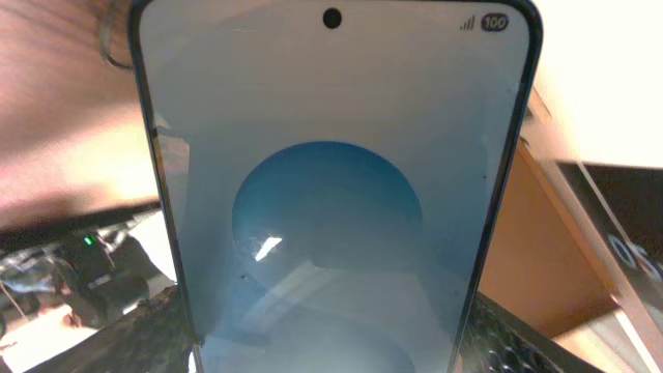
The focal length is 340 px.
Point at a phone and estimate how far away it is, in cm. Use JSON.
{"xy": [335, 107], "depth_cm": 6.5}
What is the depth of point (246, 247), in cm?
7.8
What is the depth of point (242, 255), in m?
0.079
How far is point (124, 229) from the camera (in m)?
0.575
